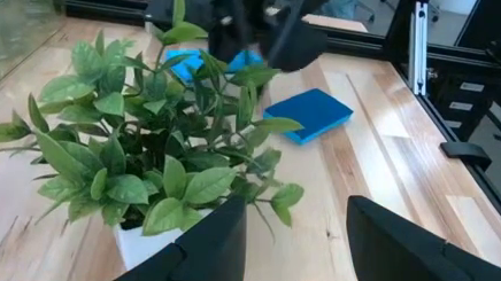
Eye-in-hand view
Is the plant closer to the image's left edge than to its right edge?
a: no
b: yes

b

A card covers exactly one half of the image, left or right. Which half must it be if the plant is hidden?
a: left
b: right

a

